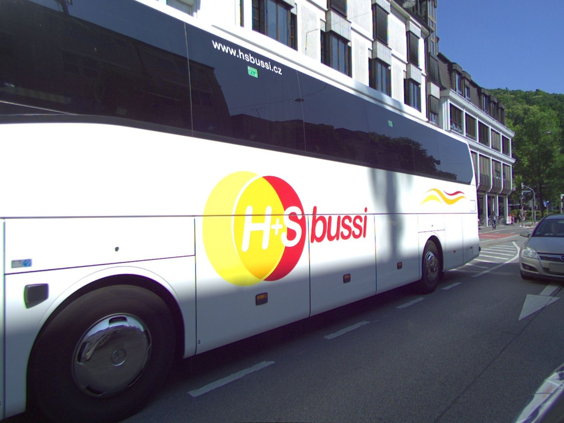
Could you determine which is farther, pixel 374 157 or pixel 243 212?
pixel 374 157

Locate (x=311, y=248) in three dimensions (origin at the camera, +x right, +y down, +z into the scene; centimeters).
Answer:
(36, 42, 423)

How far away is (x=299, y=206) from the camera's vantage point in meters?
4.17

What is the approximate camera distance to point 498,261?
37.2 feet

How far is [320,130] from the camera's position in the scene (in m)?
4.31

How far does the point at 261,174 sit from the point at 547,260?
6.93 m

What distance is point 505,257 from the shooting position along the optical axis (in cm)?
1242

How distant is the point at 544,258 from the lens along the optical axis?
294 inches

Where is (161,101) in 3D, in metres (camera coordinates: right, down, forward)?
(-0.99, -0.88, 2.87)

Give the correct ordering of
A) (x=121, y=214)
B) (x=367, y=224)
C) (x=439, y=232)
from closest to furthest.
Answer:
(x=121, y=214) < (x=367, y=224) < (x=439, y=232)

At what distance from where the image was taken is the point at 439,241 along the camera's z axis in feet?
24.8

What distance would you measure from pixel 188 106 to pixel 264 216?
4.31ft

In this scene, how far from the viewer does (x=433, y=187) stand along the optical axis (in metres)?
7.05

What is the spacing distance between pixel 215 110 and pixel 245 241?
1.25 m

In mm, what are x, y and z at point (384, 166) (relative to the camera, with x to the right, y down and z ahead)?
(1636, -696, 5600)

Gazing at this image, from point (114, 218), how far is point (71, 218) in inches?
11.3

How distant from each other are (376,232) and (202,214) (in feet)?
10.1

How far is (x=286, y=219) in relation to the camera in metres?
3.97

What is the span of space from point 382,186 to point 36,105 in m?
4.63

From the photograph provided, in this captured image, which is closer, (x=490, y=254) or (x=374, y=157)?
(x=374, y=157)

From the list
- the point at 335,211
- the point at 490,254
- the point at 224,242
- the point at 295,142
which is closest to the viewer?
the point at 224,242

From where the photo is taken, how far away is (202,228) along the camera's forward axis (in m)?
3.18

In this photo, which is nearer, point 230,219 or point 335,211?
point 230,219
